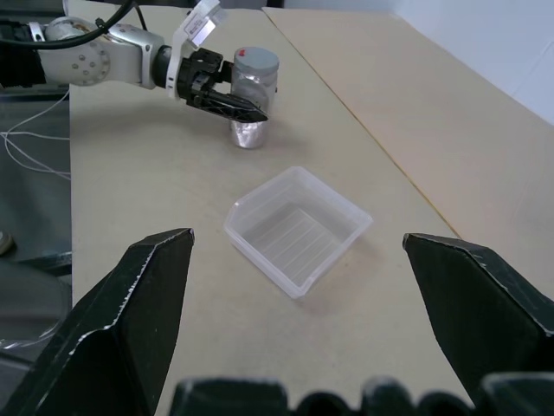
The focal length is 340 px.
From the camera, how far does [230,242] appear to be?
0.328m

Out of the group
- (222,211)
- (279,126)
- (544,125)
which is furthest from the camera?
(544,125)

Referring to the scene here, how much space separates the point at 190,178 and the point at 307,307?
18.8 cm

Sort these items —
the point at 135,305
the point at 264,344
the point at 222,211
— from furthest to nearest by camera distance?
the point at 222,211 > the point at 264,344 > the point at 135,305

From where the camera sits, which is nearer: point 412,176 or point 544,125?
point 412,176

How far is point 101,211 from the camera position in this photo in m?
0.328

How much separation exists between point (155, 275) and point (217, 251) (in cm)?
25.2

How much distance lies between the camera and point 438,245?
0.085 meters

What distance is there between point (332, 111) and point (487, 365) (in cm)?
48.7

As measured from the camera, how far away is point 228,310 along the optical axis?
0.282 m

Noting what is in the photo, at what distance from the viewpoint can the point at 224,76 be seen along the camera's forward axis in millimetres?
397

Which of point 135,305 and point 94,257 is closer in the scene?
point 135,305

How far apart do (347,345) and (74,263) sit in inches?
9.42

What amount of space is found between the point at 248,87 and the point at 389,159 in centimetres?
21.5

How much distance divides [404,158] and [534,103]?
368mm

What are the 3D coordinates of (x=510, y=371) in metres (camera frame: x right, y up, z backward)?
(0.045, -0.031, -0.063)

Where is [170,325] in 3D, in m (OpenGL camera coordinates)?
(-0.024, -0.028, -0.081)

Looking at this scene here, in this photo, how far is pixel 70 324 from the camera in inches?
2.27

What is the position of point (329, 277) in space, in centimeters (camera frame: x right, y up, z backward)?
(5.3, -6.6, -32.0)

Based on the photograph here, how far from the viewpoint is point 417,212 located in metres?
0.400

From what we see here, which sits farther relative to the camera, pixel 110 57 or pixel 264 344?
pixel 110 57

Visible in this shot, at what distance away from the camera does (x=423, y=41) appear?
0.824 m

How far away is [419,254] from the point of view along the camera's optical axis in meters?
0.095
